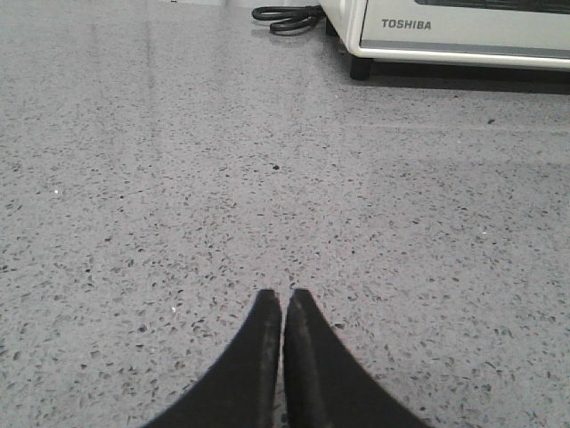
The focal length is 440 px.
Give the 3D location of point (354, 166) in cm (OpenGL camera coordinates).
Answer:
(4.2, 1.8, -26.7)

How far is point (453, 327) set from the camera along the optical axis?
173 mm

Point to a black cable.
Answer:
[285, 15]

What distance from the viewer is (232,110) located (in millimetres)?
321

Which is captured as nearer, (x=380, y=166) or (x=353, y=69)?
(x=380, y=166)

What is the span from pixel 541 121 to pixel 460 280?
0.692 feet

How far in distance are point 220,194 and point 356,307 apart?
96 millimetres

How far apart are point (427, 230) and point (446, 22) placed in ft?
0.67

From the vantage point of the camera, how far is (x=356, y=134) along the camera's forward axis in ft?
0.99

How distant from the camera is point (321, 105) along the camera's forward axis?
0.34 meters

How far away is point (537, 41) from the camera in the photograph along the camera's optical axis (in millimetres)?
359

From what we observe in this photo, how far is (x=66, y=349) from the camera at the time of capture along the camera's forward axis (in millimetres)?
153

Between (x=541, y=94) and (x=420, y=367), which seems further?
(x=541, y=94)

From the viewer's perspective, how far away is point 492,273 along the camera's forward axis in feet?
0.65

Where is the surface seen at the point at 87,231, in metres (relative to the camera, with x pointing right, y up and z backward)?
(-0.091, -0.016, -0.203)

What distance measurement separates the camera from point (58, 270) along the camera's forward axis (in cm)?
18.2

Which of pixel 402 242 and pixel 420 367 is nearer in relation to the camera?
pixel 420 367
